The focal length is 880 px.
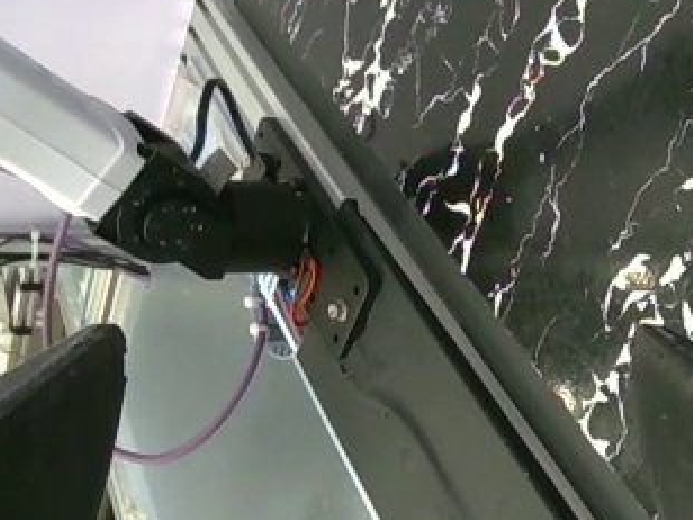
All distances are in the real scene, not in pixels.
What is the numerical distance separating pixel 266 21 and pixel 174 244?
0.759 feet

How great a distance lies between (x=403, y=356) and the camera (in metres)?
0.51

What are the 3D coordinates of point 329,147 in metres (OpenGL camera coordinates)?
(-0.011, 0.076, -0.591)

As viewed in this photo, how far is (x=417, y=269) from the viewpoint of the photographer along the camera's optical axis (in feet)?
1.69

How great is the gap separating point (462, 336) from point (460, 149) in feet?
0.33

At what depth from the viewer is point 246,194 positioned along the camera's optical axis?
0.57 metres

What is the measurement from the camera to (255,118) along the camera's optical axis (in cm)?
69.3

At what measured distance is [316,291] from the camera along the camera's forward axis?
1.948ft

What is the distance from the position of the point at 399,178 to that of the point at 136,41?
0.41m

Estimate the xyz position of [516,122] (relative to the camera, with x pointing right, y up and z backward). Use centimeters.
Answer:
(8.5, 6.8, -43.3)

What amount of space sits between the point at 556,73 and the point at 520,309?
11.5cm

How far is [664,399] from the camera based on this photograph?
0.13 m

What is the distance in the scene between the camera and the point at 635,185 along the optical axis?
367 mm

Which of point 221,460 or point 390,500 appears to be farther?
point 221,460

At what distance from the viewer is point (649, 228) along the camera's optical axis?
14.21 inches

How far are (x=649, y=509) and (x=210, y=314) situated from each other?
0.48 metres

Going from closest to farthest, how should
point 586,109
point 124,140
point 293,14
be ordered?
point 586,109 → point 124,140 → point 293,14

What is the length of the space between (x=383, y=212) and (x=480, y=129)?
0.10m

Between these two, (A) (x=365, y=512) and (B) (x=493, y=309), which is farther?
(A) (x=365, y=512)

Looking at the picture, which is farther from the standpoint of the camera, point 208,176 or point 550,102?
point 208,176

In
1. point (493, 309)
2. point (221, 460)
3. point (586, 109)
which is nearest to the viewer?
point (586, 109)

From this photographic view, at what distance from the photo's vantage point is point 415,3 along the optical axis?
0.51 meters

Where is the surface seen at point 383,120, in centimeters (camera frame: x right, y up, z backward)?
(2.3, 8.6, -53.9)
